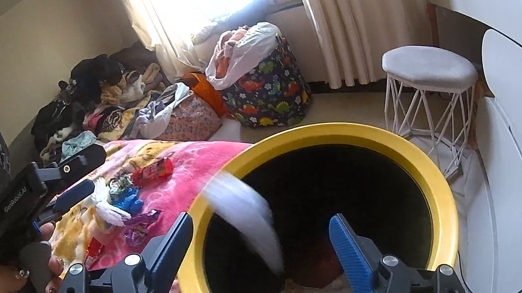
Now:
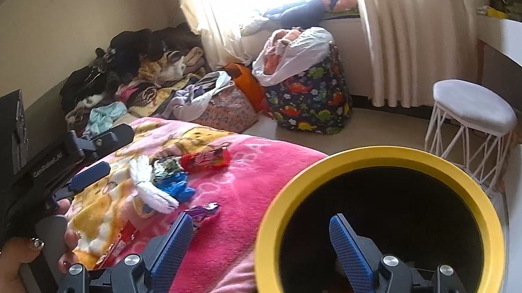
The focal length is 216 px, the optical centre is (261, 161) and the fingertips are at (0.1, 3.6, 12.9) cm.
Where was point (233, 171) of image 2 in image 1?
[175, 178]
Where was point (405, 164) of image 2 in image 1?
[340, 140]
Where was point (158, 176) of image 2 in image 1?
[113, 194]
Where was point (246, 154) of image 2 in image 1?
[186, 160]
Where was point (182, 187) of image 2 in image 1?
[132, 200]
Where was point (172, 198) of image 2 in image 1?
[125, 211]
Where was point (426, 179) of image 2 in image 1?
[367, 153]
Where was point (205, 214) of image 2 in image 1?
[149, 220]
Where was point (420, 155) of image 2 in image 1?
[359, 129]
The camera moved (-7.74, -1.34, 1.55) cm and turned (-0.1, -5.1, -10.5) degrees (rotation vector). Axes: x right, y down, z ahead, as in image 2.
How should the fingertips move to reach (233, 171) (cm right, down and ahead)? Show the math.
Same point in image 1: (175, 178)
Lens distortion: too large to triangulate
Depth by eye: about 36.0 cm
Right of the camera = (x - centre x) * depth / focal length = (233 - 261) * 36.0 / 216 = -4.7 cm
Down from the camera = (y - centre y) * depth / focal length = (171 - 161) * 36.0 / 216 = 1.7 cm
From the fingertips = (right, down, depth) - fingertips = (-4.7, 1.7, 36.0) - (0.1, 3.6, 12.9) = (-4.8, -1.9, 23.1) cm
Between the fingers? no
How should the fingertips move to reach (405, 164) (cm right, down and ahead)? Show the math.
Same point in image 1: (340, 140)
Lens distortion: too large to triangulate
Depth by eye: about 24.2 cm
Right of the camera: about 19.2 cm
Down from the camera: about 0.4 cm
From the fingertips = (right, down, depth) - fingertips = (19.2, 0.4, 24.2) - (0.1, 3.6, 12.9) = (19.1, -3.2, 11.3) cm
Between the fingers? no
